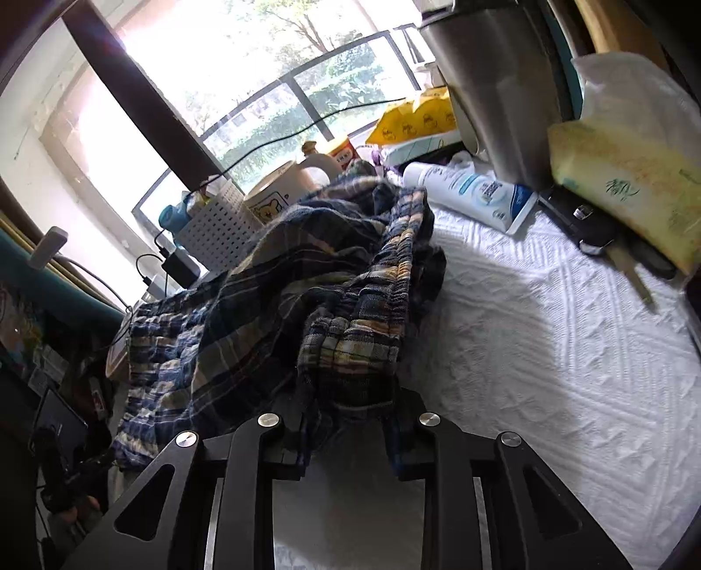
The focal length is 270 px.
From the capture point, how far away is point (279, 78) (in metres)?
1.276

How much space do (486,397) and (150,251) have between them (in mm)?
2276

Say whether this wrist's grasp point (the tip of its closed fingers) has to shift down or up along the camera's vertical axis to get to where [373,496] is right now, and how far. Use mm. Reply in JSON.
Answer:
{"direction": "down", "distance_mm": 63}

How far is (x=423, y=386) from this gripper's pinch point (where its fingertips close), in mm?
42

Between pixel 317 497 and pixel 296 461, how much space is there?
87 mm

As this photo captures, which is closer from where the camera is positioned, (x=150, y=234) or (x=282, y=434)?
(x=282, y=434)

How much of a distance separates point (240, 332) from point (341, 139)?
0.322 metres

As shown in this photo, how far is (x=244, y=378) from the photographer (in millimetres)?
123

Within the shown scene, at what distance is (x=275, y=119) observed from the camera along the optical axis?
4.819 ft

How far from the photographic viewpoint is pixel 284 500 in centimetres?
13.0

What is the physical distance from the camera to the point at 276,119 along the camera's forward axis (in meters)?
1.473

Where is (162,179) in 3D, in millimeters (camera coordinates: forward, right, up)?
(1506, -1372, 889)

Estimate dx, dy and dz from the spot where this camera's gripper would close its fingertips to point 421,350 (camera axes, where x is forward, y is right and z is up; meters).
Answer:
(0.021, 0.041, 0.007)

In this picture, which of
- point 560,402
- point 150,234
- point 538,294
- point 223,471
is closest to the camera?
point 223,471

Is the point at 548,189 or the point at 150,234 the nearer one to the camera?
the point at 548,189

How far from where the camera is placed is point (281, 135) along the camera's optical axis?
156.5 centimetres

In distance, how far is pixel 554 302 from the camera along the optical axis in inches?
4.62

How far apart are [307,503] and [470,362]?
0.122 metres

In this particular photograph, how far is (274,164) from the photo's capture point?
171.5cm

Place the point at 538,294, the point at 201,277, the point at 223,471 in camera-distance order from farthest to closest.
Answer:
the point at 201,277 > the point at 538,294 > the point at 223,471

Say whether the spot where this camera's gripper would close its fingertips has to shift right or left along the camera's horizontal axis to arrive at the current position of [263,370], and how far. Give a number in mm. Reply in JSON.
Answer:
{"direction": "left", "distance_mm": 42}

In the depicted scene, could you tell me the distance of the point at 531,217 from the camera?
0.157 metres

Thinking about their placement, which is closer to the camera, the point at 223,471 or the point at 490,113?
the point at 223,471

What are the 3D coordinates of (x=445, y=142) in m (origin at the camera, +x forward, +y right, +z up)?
(0.238, 0.104, 0.168)

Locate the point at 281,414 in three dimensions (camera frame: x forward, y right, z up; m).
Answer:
(0.082, -0.022, -0.038)

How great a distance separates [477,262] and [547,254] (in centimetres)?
5.0
